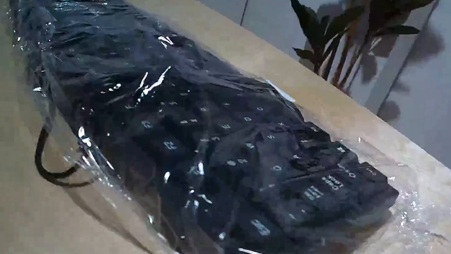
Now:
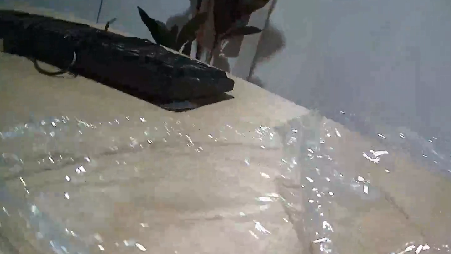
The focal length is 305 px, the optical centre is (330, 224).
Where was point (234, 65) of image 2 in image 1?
[383, 66]
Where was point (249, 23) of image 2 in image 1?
[407, 21]
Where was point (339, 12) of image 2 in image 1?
out of view
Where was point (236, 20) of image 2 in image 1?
[393, 17]
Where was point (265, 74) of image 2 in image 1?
[414, 79]
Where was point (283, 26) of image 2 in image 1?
[444, 30]
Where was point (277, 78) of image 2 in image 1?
[427, 86]
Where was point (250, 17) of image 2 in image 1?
[409, 15]
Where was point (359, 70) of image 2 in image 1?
out of view
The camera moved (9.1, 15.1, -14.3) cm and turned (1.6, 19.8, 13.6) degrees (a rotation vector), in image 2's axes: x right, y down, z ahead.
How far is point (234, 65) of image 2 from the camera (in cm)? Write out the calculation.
Match in image 1: (383, 66)
Lens distortion: too large to triangulate
Depth ~ 166.9 cm
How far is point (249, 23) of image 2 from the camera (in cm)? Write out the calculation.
Match in image 1: (407, 21)
Lens distortion: too large to triangulate
Depth ~ 156.1 cm
